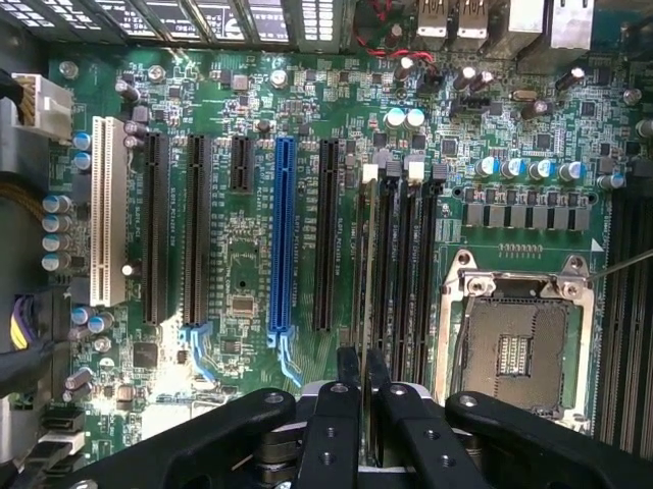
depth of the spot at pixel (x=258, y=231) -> 193 millimetres
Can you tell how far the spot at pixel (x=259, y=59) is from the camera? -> 189 millimetres
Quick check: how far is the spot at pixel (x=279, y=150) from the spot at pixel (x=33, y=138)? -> 114 millimetres
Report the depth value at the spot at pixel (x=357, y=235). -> 193 millimetres
